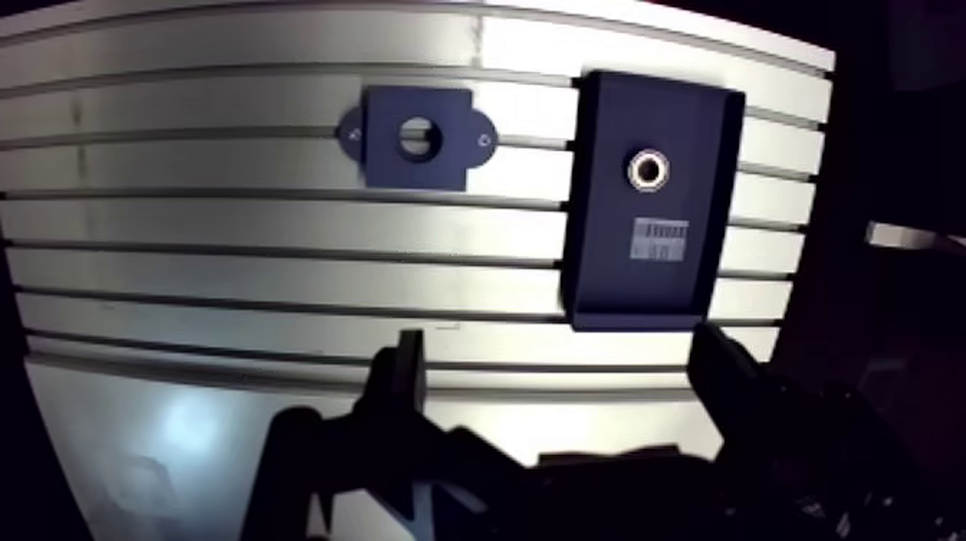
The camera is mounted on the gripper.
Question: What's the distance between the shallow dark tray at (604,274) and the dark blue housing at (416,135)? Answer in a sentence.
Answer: The distance of the shallow dark tray at (604,274) from the dark blue housing at (416,135) is about 0.192 metres.

